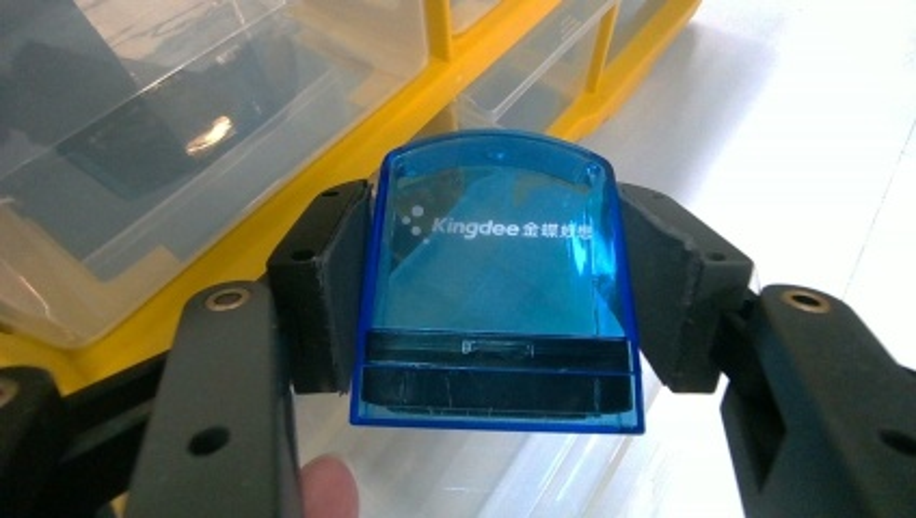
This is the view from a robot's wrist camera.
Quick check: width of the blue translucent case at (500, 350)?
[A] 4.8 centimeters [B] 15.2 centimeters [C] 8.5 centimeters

[A]

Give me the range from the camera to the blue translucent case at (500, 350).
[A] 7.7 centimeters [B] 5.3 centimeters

[A]

